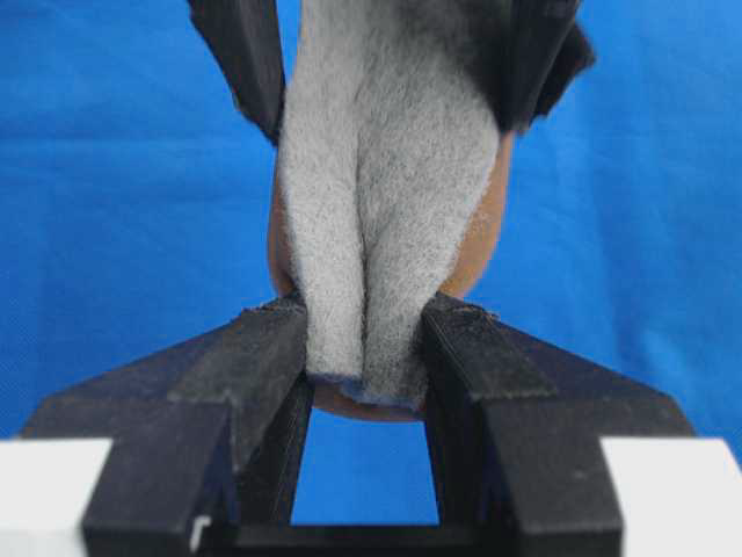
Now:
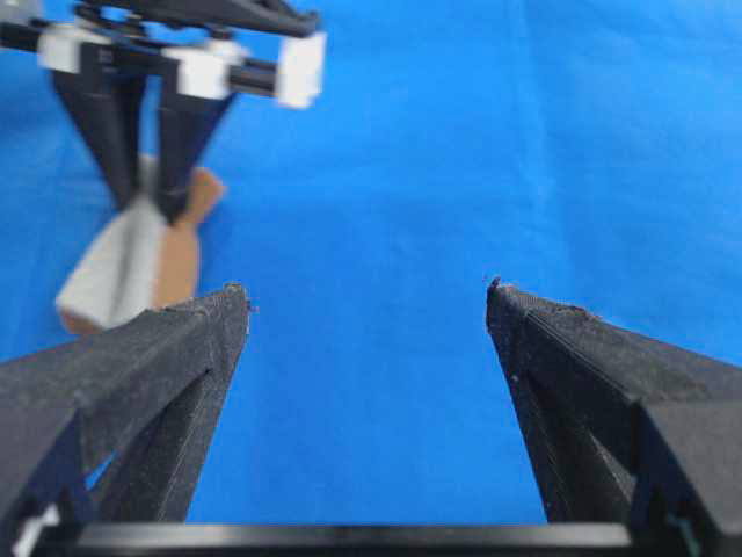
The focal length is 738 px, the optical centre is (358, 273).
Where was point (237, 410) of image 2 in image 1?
hidden
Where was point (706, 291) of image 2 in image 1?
out of view
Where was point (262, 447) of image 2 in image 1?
hidden
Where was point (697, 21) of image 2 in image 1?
out of view
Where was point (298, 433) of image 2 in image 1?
hidden
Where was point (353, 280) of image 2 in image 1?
hidden
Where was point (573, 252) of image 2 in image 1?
[610, 246]
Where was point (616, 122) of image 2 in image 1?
[670, 60]
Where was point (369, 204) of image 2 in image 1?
hidden
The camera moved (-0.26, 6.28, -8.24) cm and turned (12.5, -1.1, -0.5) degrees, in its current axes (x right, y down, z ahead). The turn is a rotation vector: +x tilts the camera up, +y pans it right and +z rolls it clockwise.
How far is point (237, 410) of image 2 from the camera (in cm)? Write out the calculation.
Match in image 1: hidden, so can't triangulate
Depth ≈ 33.1 cm
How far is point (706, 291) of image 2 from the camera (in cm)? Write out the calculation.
Match in image 1: out of view, so can't triangulate
Depth ≈ 34.5 cm
